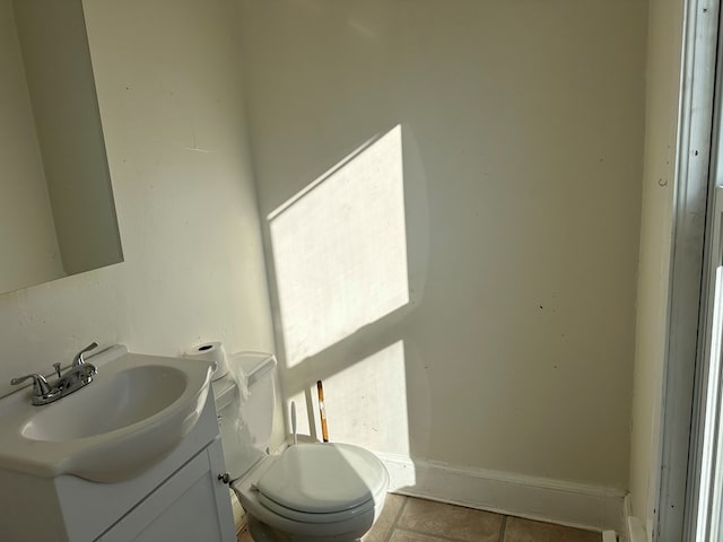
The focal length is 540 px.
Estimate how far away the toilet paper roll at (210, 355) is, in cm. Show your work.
Opposite edges: (193, 345), (227, 373)
Actual size ≈ 14.6 cm
Size in pixels = √((227 − 193)² + (373 − 345)²) = 44 px
Depth = focal length × actual size ÷ size in pixels = 540 × 14.6 ÷ 44 = 179.2 cm
